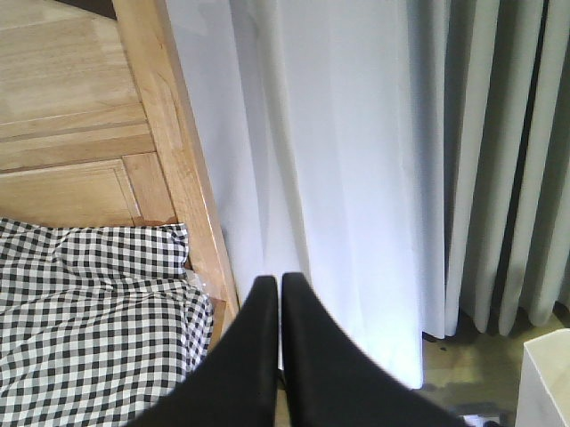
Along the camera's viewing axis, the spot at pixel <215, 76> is thirty-three inches out.
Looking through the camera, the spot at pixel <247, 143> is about thirty-five inches away.
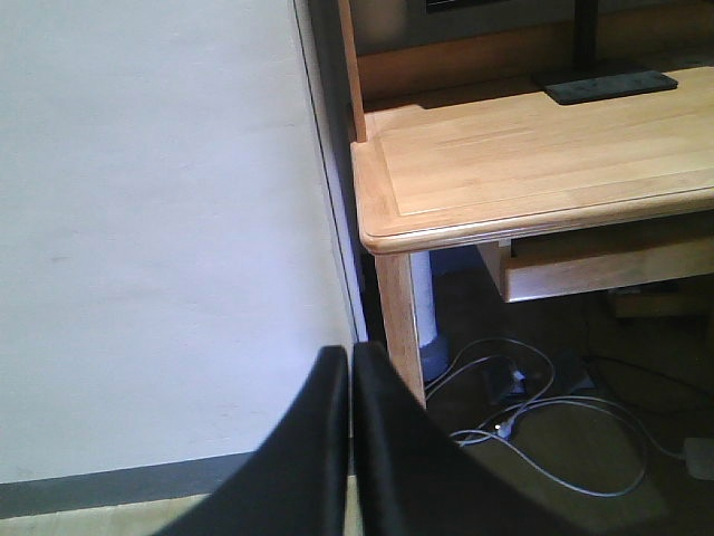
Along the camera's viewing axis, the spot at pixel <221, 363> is forty inches out.
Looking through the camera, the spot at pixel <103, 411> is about forty-two inches away.
